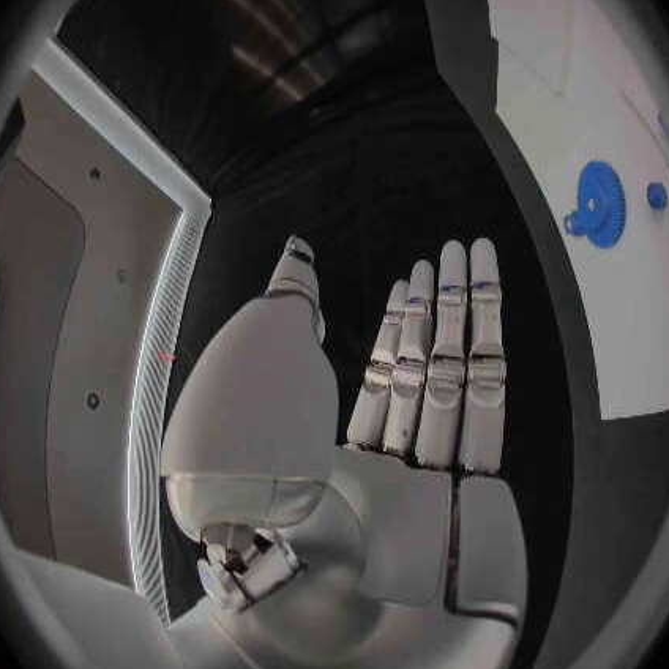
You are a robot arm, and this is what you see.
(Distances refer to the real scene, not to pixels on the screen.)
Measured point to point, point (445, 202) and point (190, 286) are 153 centimetres apart.
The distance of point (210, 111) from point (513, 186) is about 146 centimetres.
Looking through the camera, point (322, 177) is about 89 centimetres away.
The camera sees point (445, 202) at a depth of 62 centimetres.
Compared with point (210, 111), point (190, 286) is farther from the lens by 41 centimetres.
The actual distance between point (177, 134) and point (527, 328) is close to 194 centimetres.
